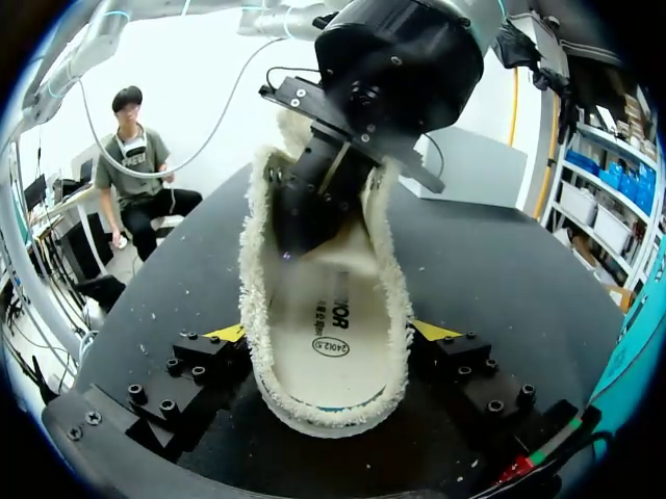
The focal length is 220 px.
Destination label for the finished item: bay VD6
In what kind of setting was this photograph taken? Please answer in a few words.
An indoor workshop or laboratory
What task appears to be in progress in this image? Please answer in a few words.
Robotic handling of footwear
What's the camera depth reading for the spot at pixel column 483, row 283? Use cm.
17.8 cm
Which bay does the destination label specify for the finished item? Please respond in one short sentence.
The destination label specifies bay VD6.
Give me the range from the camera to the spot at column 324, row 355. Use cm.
9.2 cm
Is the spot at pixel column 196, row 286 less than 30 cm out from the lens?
Yes
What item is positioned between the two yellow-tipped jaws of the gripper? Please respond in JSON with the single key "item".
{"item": "shoe with fluffy cream trim"}
